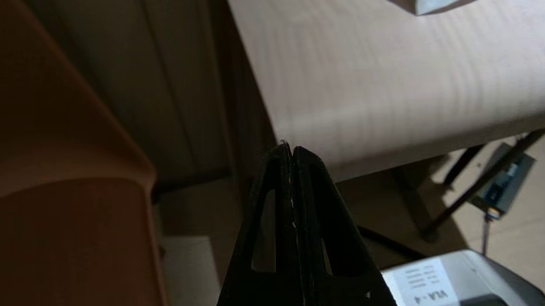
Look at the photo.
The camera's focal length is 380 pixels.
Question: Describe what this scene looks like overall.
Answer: The view looks down past a dark, pointed gripper toward the edge of a light wood-grain table. A reddish-brown, chair-like surface is on the left, in a dimly lit area. At the lower right there is a pale device with a label, with dark bars and a small box-like object on the floor beyond it.

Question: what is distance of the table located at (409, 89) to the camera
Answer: 32.6 cm

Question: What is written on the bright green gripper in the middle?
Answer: The gripper in the middle is black, not bright green, and no writing can be seen on it.

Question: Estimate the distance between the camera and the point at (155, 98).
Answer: 84.7 cm

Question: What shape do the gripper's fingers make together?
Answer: A narrow, pointed triangle

